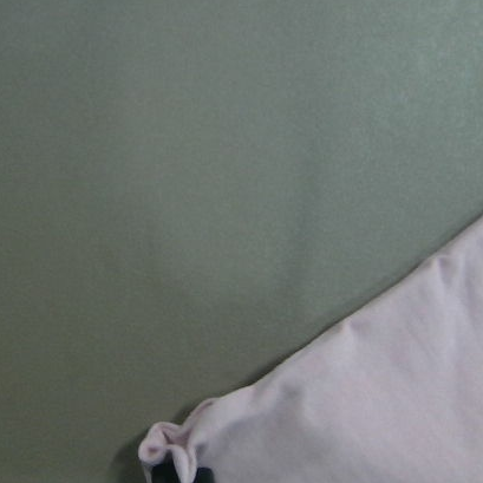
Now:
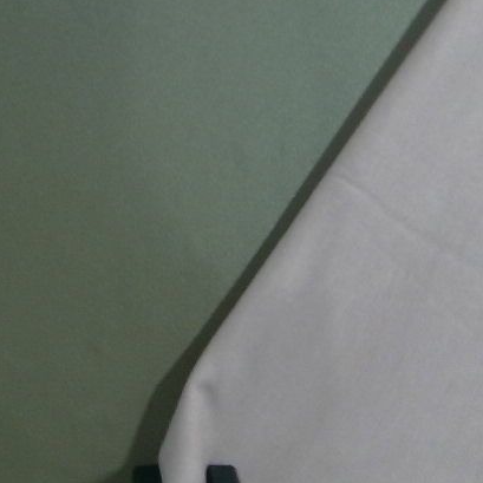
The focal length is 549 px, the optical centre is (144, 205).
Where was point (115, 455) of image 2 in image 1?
out of view
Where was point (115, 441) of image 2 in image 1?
out of view
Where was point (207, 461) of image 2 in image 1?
out of view
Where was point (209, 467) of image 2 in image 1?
out of view
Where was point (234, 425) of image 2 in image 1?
out of view
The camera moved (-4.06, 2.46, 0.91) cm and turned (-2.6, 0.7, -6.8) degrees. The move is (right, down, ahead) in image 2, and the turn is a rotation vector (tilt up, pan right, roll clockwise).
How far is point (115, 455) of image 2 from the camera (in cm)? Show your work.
In image 1: out of view, so can't triangulate
Depth by eye ≈ 15.6 cm
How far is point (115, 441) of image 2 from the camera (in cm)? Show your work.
In image 1: out of view, so can't triangulate
Depth by eye ≈ 15.6 cm
